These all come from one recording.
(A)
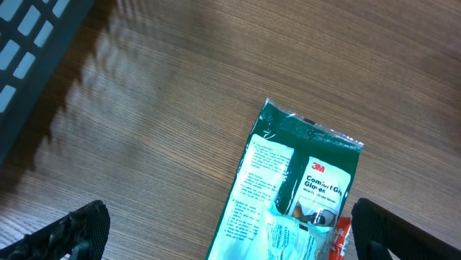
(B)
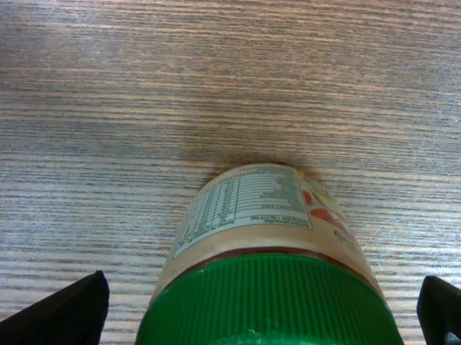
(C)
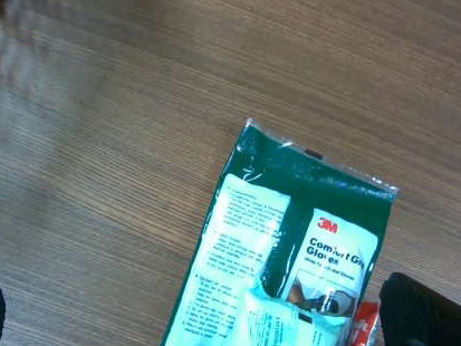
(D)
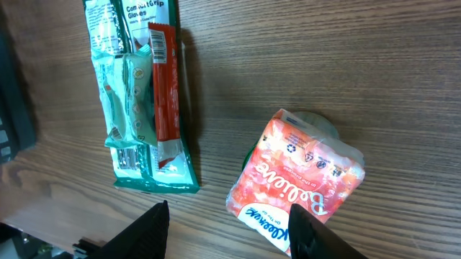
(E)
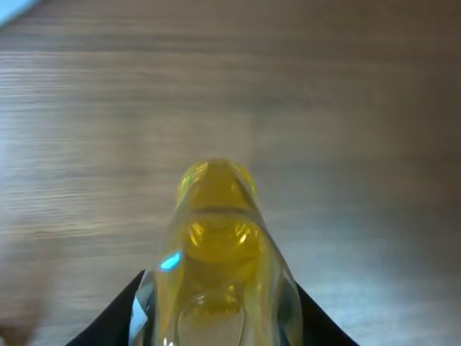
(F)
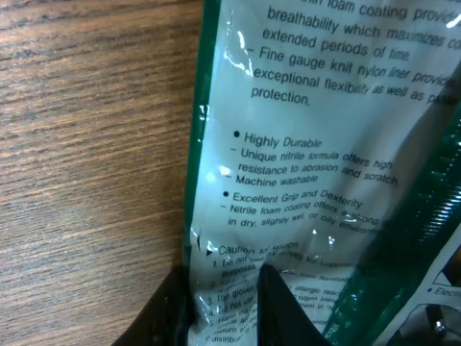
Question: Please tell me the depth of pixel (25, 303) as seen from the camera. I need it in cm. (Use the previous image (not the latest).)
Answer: 26.2 centimetres

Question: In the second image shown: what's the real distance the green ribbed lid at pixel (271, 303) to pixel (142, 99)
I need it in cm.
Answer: 9.2 centimetres

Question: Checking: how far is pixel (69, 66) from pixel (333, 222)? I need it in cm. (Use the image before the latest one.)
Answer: 27.3 centimetres

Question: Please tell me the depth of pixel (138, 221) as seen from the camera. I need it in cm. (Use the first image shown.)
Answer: 25.7 centimetres

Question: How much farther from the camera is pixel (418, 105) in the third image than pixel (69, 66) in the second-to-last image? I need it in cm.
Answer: 9.2 centimetres

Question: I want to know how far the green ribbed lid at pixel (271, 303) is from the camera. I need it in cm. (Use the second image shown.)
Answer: 5.8 centimetres

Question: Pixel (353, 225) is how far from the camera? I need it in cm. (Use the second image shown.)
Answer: 13.7 centimetres

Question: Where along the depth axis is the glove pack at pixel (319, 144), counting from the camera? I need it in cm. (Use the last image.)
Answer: 7.6 centimetres

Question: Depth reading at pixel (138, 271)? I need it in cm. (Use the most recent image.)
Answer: 9.3 centimetres

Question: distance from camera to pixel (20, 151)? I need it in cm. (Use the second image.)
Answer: 13.6 centimetres

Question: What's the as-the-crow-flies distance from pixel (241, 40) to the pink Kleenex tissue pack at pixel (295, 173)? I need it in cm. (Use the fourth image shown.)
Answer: 15.4 centimetres

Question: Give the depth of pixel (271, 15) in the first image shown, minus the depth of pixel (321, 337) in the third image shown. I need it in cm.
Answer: 7.6 centimetres

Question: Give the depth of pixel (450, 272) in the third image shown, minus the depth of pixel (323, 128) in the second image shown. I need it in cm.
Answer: 18.8 centimetres

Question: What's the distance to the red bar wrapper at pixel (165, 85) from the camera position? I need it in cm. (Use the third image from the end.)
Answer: 24.6 centimetres

